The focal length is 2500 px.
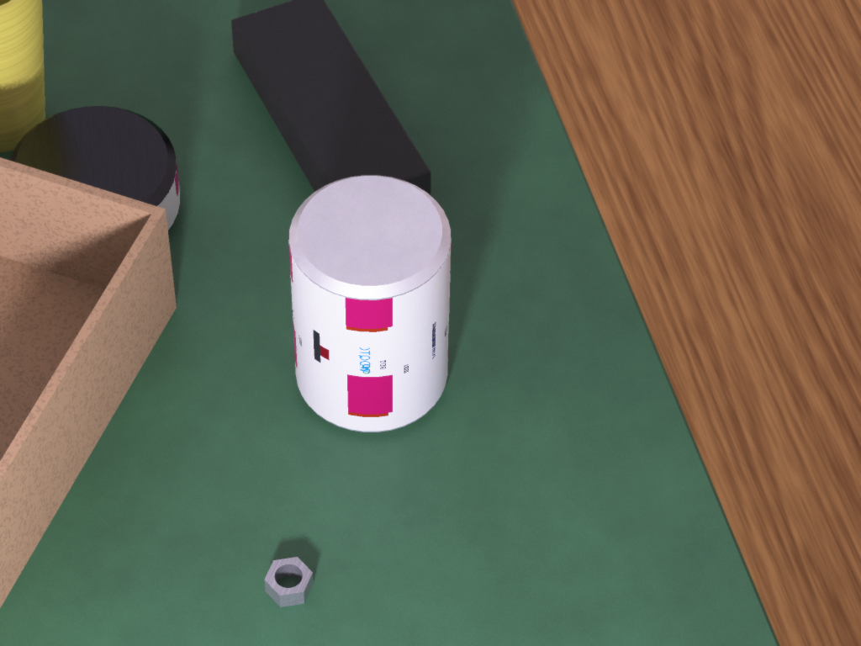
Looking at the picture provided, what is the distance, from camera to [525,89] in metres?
1.342

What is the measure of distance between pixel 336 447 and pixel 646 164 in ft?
3.841

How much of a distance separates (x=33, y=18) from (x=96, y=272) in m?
0.131

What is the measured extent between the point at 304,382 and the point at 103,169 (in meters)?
0.161

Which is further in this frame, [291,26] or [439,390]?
[291,26]

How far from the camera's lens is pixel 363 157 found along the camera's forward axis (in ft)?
4.181

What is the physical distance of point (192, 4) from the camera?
1380 millimetres

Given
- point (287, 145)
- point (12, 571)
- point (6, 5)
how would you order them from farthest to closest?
point (287, 145) > point (6, 5) > point (12, 571)

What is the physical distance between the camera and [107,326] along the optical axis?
1.160 meters

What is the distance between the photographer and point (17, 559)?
1.139 meters

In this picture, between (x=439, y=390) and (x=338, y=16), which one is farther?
(x=338, y=16)

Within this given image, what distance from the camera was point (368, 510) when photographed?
3.848 feet

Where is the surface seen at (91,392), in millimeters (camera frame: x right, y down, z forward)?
(-159, 32, 1166)

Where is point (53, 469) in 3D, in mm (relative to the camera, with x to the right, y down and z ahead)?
(-174, 68, 1149)

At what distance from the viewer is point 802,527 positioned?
6.797ft

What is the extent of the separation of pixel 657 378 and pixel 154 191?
26.7cm

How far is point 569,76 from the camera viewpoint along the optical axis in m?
2.389

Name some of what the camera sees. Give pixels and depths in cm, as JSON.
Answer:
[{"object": "can", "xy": [370, 302], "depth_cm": 111.8}]
